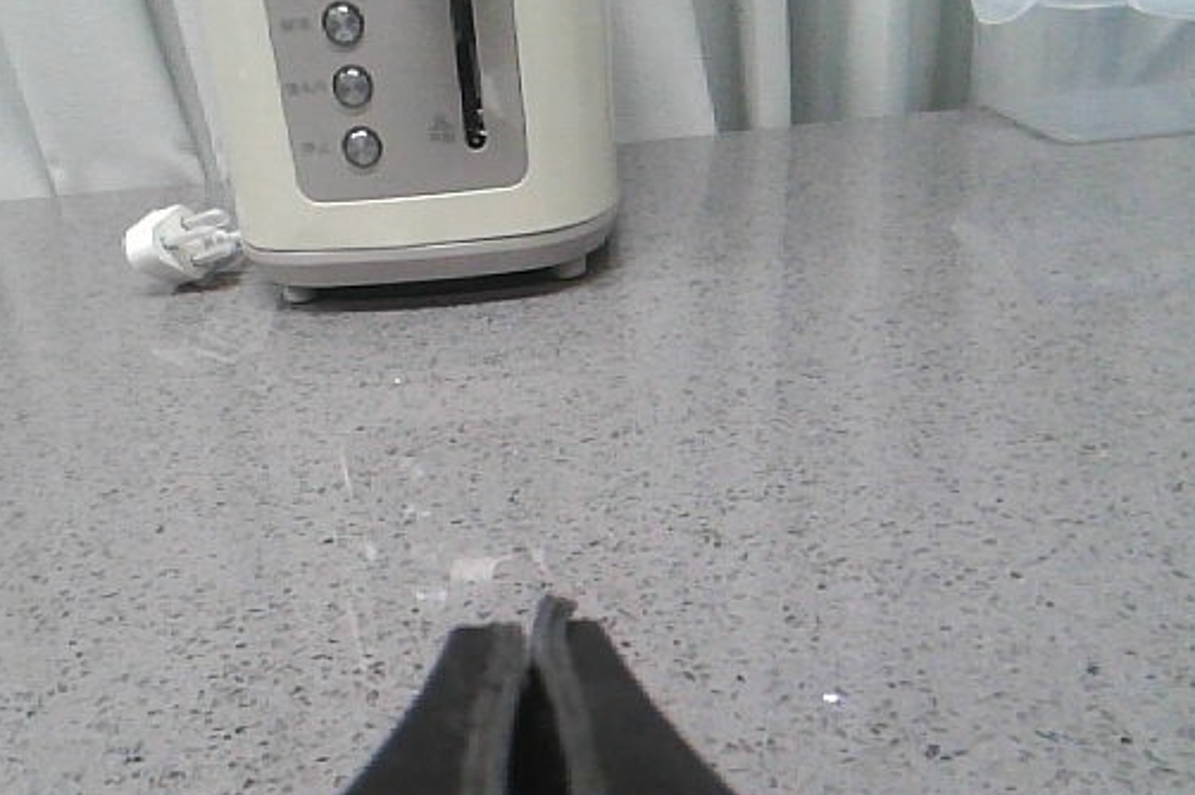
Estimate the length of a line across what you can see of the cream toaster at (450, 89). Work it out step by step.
Physical size ≈ 14.0 cm
Edge pixels: (219, 104), (608, 79)
Apparent size = √((608 - 219)² + (104 - 79)²) = 390 px
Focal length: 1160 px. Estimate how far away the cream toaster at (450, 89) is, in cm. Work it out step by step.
Distance = focal length × physical size / apparent size = 1160 × 14.0 / 390 = 41.6 cm
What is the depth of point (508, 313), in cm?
43.2
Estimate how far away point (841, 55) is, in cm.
67.5
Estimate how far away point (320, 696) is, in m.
0.240
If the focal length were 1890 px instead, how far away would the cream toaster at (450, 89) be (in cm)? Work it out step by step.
Distance = focal length × physical size / apparent size = 1890 × 14.0 / 390 = 67.8 cm
